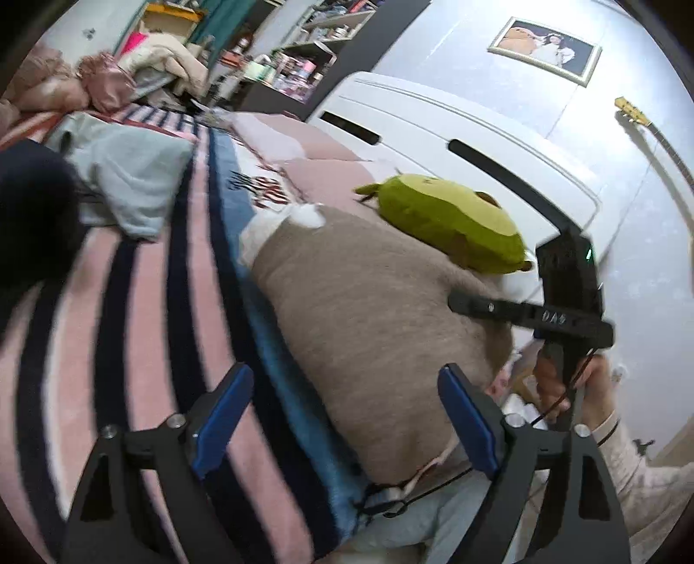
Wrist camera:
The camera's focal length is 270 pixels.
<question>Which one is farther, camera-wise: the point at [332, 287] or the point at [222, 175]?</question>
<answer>the point at [222, 175]</answer>
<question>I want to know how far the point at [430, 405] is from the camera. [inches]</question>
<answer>6.6 in</answer>
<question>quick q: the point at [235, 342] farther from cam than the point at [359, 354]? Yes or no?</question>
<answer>yes</answer>
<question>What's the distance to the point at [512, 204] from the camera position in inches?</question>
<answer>24.9 in</answer>
